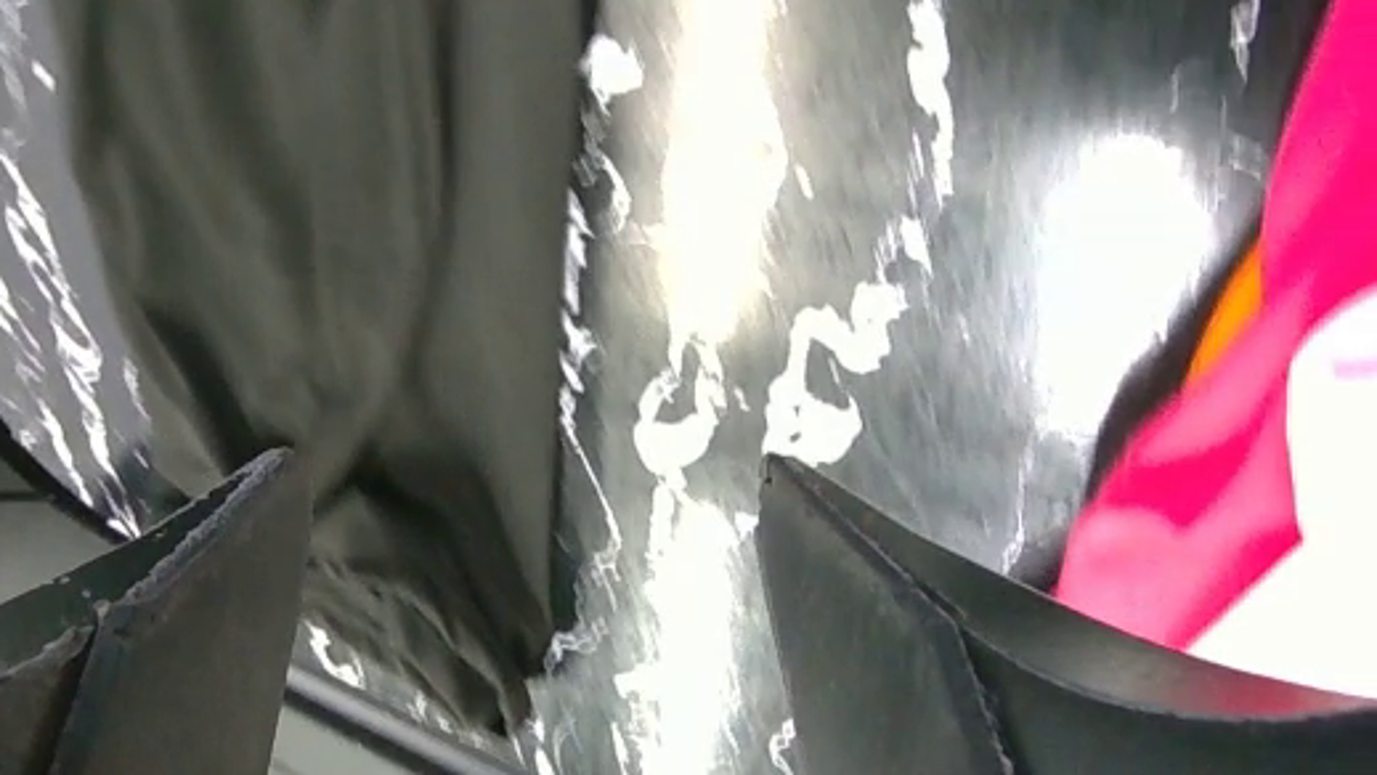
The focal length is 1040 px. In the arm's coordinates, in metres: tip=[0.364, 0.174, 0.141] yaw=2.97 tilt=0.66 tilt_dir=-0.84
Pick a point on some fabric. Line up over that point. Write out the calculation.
Fabric: at (1184, 526)
Spot straight below the gripper: (817, 205)
Offset right in the image ≈ 0.087 m
Offset up in the image ≈ -0.034 m
Image right, in the arm's axes = (cos(yaw), sin(yaw)) = (cos(2.97), sin(2.97)) = (-0.985, 0.171)
Image up, in the arm's axes = (-sin(yaw), cos(yaw)) = (-0.171, -0.985)
Move = offset right * image right + offset up * image up = 0.087 * (-0.985, 0.171) + (-0.034) * (-0.171, -0.985) = (-0.080, 0.048) m
Goal = tip + move = (0.364, 0.174) + (-0.080, 0.048) = (0.284, 0.222) m
Length of the move = sqrt((-0.080)^2 + 0.048^2) = 0.093 m
Lined up before moving (within 0.02 m)? 0.093 >= 0.02, so no
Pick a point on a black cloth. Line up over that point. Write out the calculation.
Black cloth: at (325, 155)
Spot straight below the gripper: (817, 205)
Offset right in the image ≈ -0.143 m
Offset up in the image ≈ -0.007 m (measured in the arm's xy plane; from this camera angle, the point appears above the landing spot)
Image right, in the arm's axes = (cos(yaw), sin(yaw)) = (cos(2.97), sin(2.97)) = (-0.985, 0.171)
Image up, in the arm's axes = (-sin(yaw), cos(yaw)) = (-0.171, -0.985)
Move = offset right * image right + offset up * image up = -0.143 * (-0.985, 0.171) + (-0.007) * (-0.171, -0.985) = (0.142, -0.018) m
Goal = tip + move = (0.364, 0.174) + (0.142, -0.018) = (0.506, 0.156) m
Length of the move = sqrt(0.142^2 + (-0.018)^2) = 0.143 m
Lined up before moving (within 0.02 m)? 0.143 >= 0.02, so no
